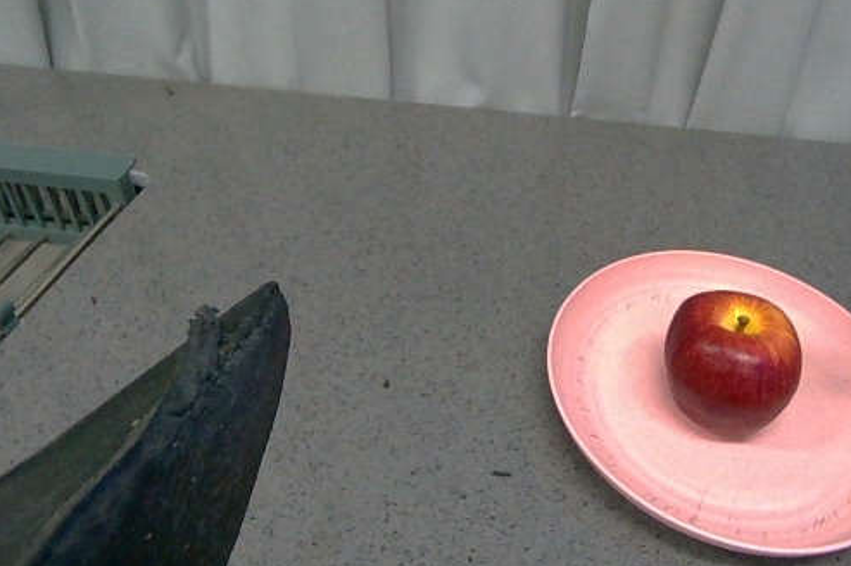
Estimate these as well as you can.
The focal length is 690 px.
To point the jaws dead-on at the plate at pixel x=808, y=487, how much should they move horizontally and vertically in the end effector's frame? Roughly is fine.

Aligning the claw with the plate at pixel x=808, y=487 in the gripper's frame takes 16 cm to the right and 28 cm down.

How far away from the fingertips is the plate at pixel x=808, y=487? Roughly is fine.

Measured at the fingertips, my distance to the plate at pixel x=808, y=487 is 37 cm.

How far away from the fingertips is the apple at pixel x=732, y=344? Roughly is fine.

Measured at the fingertips, my distance to the apple at pixel x=732, y=344 is 32 cm.

